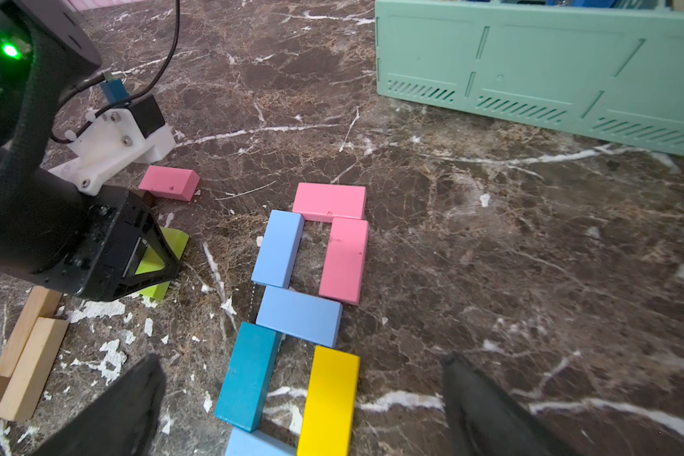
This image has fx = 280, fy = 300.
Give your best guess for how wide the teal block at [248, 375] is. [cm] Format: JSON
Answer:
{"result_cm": 3.2}
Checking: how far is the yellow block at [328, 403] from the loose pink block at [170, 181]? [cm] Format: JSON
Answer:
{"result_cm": 24.4}
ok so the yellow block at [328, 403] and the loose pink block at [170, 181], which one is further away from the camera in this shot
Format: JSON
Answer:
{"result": "loose pink block"}
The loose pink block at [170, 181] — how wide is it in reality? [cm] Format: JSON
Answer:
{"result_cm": 3.2}
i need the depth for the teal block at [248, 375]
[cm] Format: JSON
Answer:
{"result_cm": 20.2}
